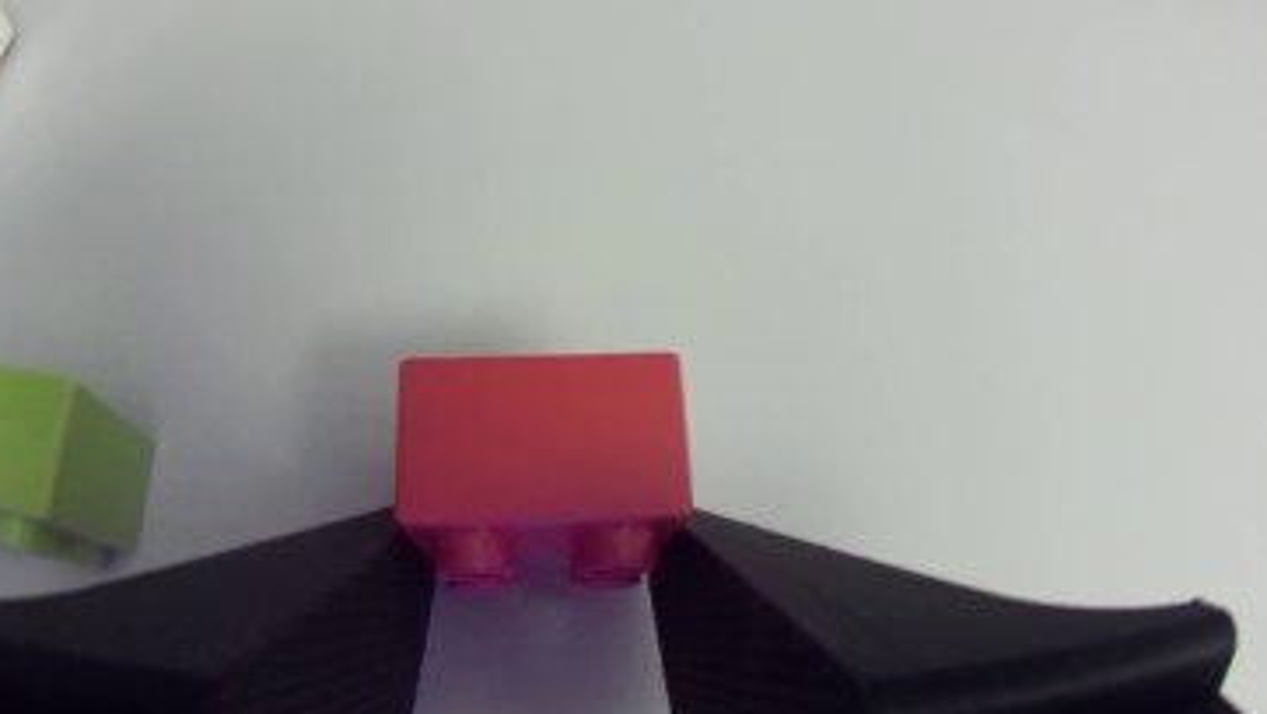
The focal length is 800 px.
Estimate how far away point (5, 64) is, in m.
0.144
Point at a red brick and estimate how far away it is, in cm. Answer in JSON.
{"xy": [544, 446], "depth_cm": 9.1}
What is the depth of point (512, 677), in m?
0.110
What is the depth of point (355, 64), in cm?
15.2
